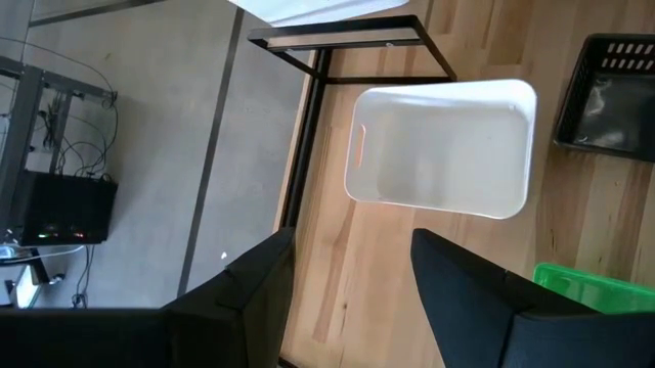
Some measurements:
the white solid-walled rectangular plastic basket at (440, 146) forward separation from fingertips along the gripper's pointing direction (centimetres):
33
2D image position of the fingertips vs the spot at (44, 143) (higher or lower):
lower
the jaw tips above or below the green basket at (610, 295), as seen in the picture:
above
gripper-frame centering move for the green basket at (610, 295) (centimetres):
27 right and 16 down
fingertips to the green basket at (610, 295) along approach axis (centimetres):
18
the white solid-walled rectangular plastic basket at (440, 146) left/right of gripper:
right
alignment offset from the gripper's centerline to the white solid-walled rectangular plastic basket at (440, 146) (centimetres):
13 right and 4 down
